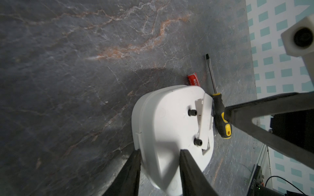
Tell me how much farther the gripper must advance to line up with the black-and-yellow-handled screwdriver seen at (219, 115). [inches] 4.2 inches
In the left-right direction, how far is the black-and-yellow-handled screwdriver seen at (219, 115) from the fingers (inches)? Right: 4.5 inches
